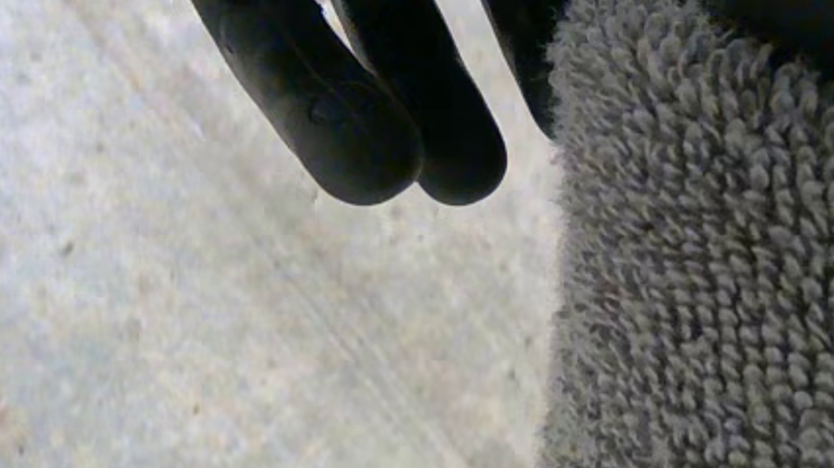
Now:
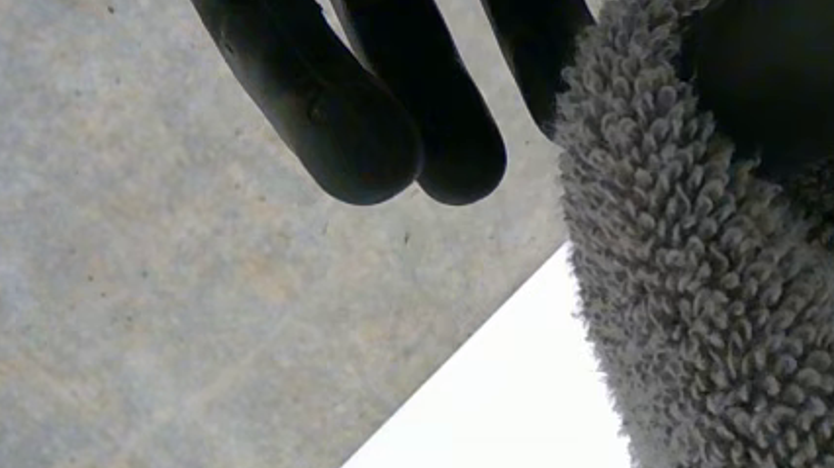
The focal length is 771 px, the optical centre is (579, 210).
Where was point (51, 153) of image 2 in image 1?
out of view
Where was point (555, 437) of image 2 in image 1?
out of view
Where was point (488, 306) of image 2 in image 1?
out of view
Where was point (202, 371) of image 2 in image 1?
out of view
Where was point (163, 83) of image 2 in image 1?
out of view
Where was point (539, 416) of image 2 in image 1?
out of view
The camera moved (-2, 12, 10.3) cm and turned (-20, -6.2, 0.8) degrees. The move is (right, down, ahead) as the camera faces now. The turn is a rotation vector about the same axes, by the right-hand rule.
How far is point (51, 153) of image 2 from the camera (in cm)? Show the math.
Match in image 1: out of view, so can't triangulate
Depth by eye ≈ 55.7 cm
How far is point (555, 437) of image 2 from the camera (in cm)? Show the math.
Match in image 1: out of view, so can't triangulate
Depth by eye ≈ 44.0 cm
